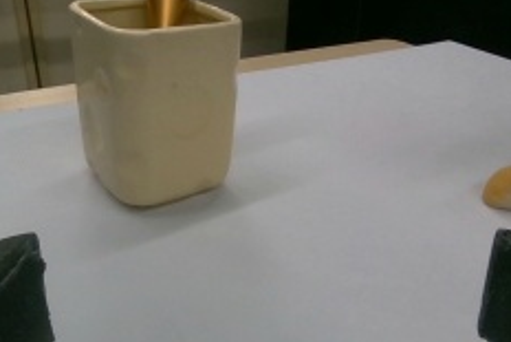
Could you tell me the width of the cream square cup? [cm] Number only. -> 9.5
